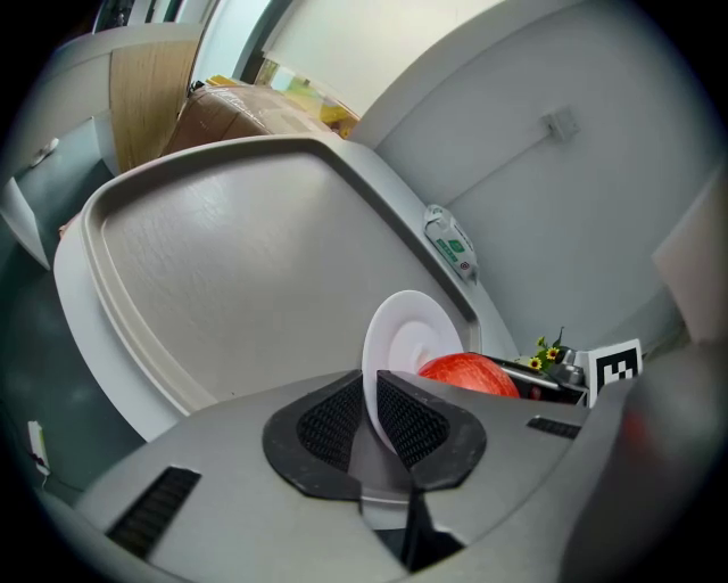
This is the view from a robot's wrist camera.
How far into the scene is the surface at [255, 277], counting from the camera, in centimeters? ~9.5 centimeters
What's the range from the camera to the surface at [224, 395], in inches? ~2.4 inches
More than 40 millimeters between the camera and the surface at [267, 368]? yes
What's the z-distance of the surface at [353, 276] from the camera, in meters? ~0.146 meters
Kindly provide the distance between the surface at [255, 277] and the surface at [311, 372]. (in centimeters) ~6.7 centimeters
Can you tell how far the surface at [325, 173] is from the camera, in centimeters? ~18.1 centimeters
